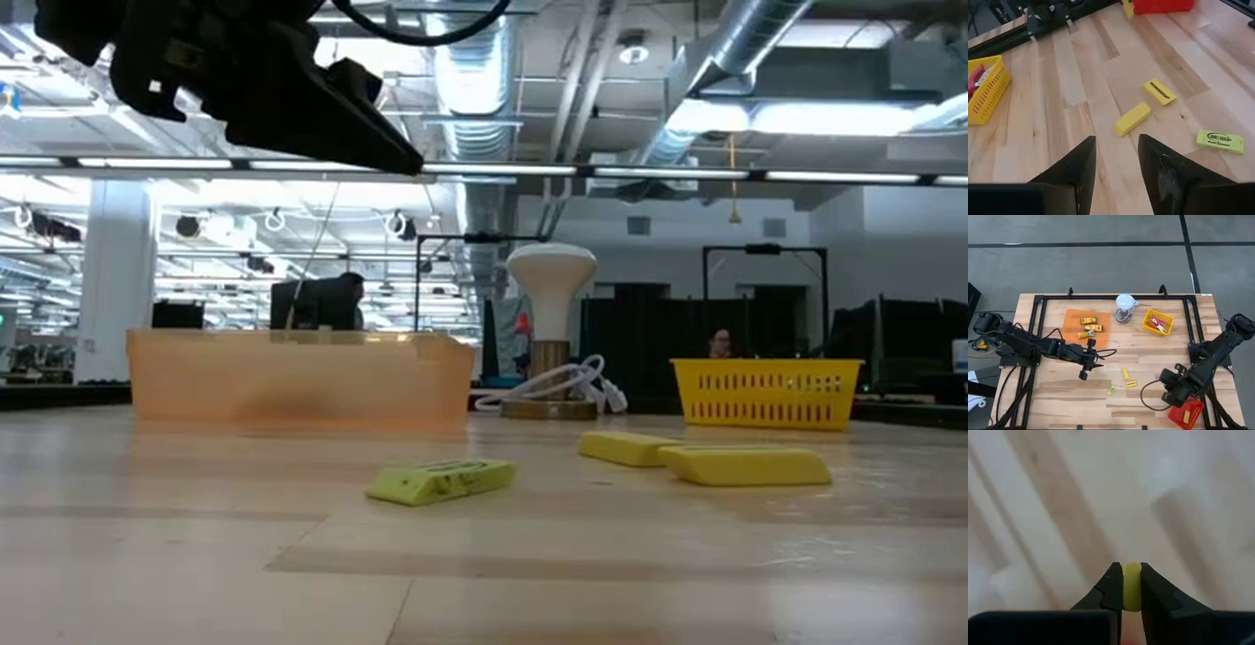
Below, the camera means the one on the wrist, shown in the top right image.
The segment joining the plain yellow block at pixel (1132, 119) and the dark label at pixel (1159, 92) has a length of 6.0 cm.
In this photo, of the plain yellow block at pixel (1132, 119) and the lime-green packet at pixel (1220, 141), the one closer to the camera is the lime-green packet.
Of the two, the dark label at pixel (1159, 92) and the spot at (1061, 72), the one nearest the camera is the dark label at pixel (1159, 92).
